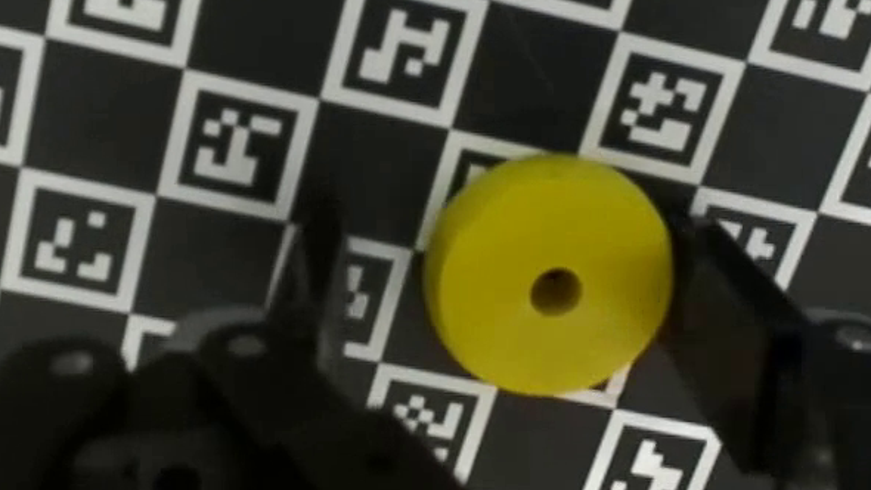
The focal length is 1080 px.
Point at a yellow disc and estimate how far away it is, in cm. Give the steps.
Pixel: (551, 245)
Edges: (426, 298), (670, 251)
Size in pixels = √((670 − 426)² + (298 − 251)²) = 248 px
True size ≈ 3.7 cm
Depth = focal length × true size ÷ size in pixels = 1080 × 3.7 ÷ 248 = 16.1 cm
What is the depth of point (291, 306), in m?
0.139
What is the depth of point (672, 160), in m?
0.165
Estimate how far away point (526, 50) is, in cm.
15.8
